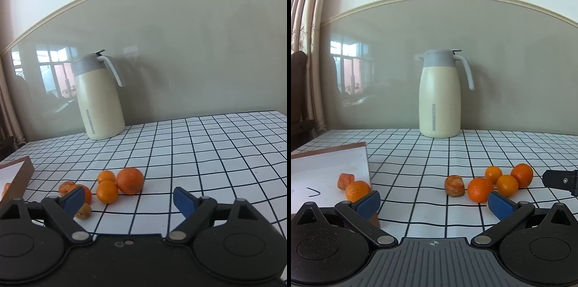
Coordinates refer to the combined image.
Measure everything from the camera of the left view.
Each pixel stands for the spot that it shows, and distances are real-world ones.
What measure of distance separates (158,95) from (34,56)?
1.957ft

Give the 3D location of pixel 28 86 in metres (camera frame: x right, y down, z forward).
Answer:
(-0.543, -0.287, 0.620)

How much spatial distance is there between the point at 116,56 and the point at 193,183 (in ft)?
1.624

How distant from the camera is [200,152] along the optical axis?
0.325 m

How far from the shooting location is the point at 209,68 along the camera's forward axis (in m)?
0.489

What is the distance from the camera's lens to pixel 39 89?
0.620m

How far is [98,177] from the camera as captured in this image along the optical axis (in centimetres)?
27.2

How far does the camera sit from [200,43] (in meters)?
0.459

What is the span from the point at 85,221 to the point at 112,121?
0.341 metres

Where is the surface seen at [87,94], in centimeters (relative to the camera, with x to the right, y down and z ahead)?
(-16.3, -14.9, 45.5)

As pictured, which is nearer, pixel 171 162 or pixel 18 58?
pixel 171 162

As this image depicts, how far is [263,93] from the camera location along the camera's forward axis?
475 mm

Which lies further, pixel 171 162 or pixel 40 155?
pixel 40 155

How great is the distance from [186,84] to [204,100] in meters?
0.085

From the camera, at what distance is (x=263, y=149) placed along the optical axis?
27.9 centimetres

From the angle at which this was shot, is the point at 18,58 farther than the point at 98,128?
Yes

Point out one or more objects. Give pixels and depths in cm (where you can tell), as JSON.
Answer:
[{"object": "largest orange", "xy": [130, 180], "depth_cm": 23.1}, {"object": "small brownish fruit", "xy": [84, 211]}]

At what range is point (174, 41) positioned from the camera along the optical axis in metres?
0.474
